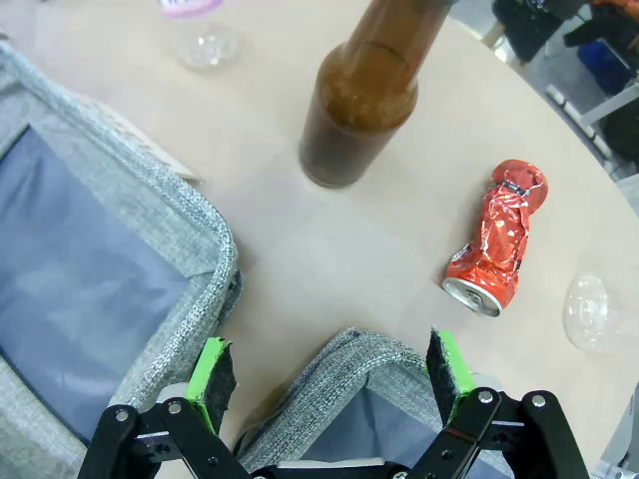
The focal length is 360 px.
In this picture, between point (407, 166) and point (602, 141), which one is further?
point (602, 141)

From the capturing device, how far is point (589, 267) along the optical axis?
309 mm

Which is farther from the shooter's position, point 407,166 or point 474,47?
point 474,47

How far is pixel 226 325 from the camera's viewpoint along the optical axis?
24.9 cm

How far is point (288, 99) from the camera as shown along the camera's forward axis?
0.917 feet

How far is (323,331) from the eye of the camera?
259mm

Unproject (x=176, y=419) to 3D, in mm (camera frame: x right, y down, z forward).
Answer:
(-41, 50, 90)

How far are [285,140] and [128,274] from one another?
0.16 metres

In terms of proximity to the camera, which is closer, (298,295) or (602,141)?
(298,295)

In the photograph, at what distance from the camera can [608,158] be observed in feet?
4.55

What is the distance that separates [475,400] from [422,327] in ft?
0.59

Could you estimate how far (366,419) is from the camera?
0.25 m

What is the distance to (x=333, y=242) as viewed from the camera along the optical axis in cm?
27.0

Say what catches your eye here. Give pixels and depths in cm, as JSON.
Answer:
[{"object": "upright brown bottle", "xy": [364, 100], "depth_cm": 16.1}]

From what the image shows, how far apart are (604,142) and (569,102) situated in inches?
11.49

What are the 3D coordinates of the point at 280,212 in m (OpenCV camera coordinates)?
(-0.029, -0.025, 0.266)

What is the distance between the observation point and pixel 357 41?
5.50 inches

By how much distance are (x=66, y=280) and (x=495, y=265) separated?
12.67 inches
